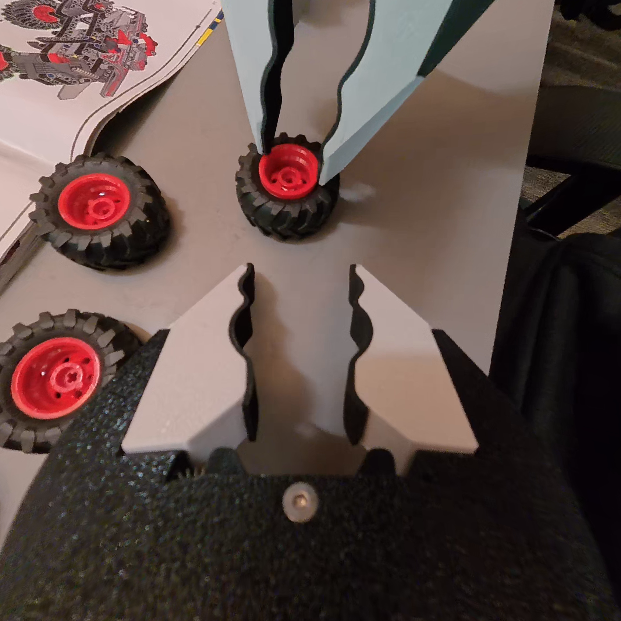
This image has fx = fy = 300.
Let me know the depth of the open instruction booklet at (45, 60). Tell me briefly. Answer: Roughly 16.4 centimetres from the viewpoint.
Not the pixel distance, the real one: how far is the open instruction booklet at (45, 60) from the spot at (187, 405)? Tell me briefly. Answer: Approximately 23.2 centimetres.
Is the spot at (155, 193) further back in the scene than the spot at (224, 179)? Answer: no
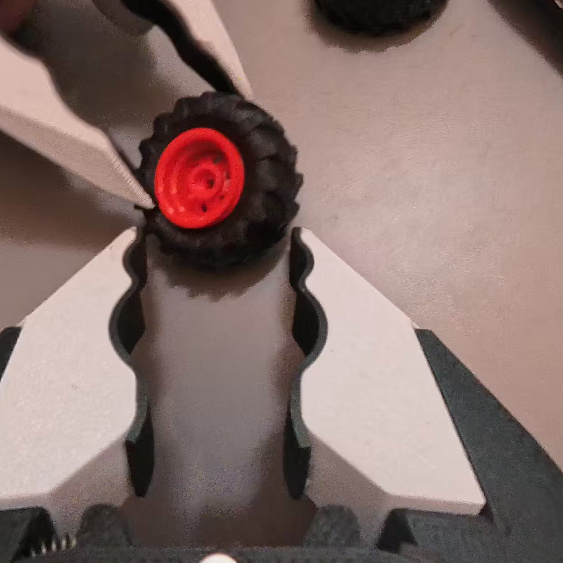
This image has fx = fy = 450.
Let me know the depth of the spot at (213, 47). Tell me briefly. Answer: Roughly 13.5 centimetres from the viewpoint.
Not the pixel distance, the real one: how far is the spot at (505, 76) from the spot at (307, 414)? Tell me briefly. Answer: Approximately 15.6 centimetres.
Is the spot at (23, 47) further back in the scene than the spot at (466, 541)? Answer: yes
